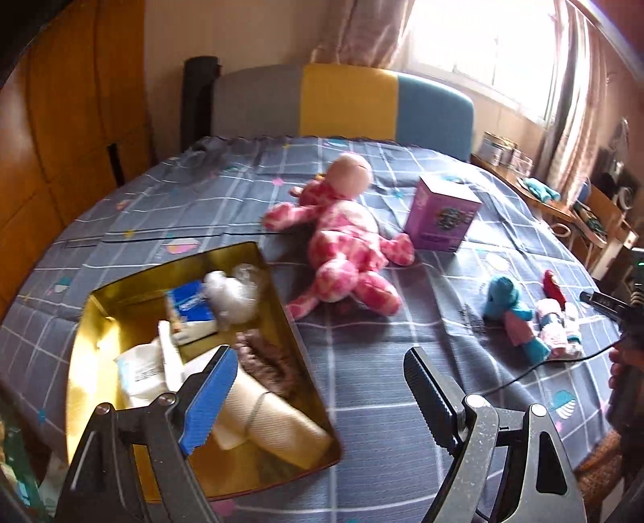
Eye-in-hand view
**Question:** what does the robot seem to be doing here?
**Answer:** tidying up items on a bed

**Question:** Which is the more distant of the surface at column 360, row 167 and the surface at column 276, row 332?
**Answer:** surface at column 360, row 167

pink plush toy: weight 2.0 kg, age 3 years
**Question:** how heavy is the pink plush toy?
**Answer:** the pink plush toy weighs 2.0 kg.

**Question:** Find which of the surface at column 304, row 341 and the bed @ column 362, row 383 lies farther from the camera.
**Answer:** surface at column 304, row 341

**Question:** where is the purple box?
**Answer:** the purple box is on the bed, next to the pink plush toy.

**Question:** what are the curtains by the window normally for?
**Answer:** blocking light and giving privacy

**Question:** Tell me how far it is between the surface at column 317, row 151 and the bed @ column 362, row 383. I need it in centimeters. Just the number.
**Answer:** 64.2

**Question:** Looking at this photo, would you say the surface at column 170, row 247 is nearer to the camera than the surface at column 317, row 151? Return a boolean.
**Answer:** True

